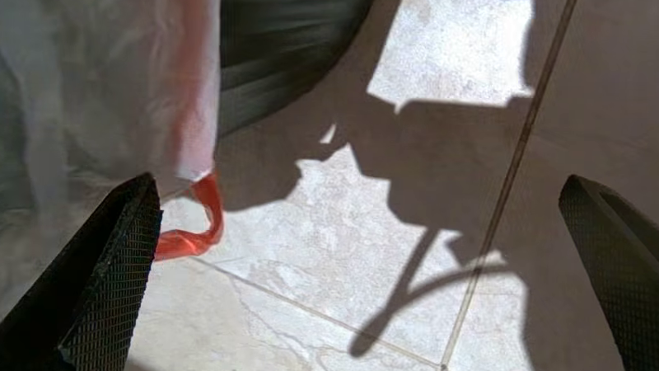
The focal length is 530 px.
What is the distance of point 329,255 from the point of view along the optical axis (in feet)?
0.930

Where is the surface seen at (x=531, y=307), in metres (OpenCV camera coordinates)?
(0.095, 0.057, 0.247)

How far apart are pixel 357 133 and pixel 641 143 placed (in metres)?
0.121

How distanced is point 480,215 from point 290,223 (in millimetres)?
101

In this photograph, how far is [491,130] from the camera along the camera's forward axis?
233 millimetres

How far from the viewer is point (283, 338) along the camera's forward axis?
1.015ft

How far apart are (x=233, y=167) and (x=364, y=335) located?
4.63 inches

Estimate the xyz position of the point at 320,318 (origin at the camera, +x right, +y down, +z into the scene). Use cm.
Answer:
(-0.5, 7.5, 29.6)

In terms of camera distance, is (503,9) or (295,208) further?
(295,208)

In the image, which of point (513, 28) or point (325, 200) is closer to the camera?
point (513, 28)

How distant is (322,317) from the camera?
0.967 feet

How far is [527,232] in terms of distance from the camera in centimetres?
24.1

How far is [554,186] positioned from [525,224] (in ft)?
0.070

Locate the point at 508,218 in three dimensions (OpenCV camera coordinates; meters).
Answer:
(0.081, 0.015, 0.242)

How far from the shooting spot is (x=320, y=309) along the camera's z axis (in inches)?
11.60

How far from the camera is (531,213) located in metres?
0.238

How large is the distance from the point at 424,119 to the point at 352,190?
0.052 m

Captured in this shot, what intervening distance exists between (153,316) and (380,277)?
169 millimetres

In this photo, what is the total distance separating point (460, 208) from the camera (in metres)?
0.250

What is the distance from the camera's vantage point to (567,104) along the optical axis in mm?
215
